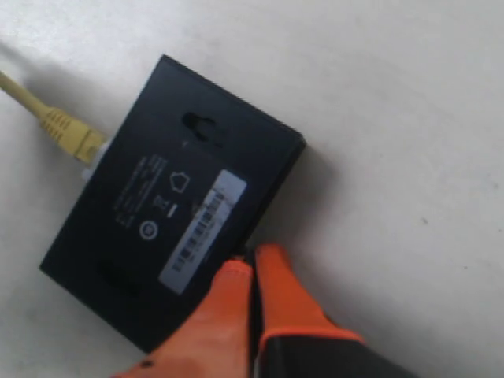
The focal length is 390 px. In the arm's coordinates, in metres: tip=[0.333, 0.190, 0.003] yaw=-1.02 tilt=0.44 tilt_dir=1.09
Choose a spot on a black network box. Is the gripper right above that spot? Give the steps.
Black network box: at (191, 171)
Spot straight below the gripper: (264, 272)
Offset right in the picture ≈ -0.017 m
Offset up in the picture ≈ 0.034 m
Picture right, in the arm's axes = (cos(yaw), sin(yaw)) = (cos(-1.02), sin(-1.02)) = (0.523, -0.852)
Picture up, in the arm's axes = (-sin(yaw), cos(yaw)) = (0.852, 0.523)
Move = offset right * picture right + offset up * picture up = -0.017 * (0.523, -0.852) + 0.034 * (0.852, 0.523) = (0.020, 0.032) m
Target = tip + move = (0.333, 0.190) + (0.020, 0.032) = (0.353, 0.222) m
Distance to move = sqrt(0.020^2 + 0.032^2) = 0.038 m
Lined up (within 0.02 m)? 0.038 >= 0.02, so no
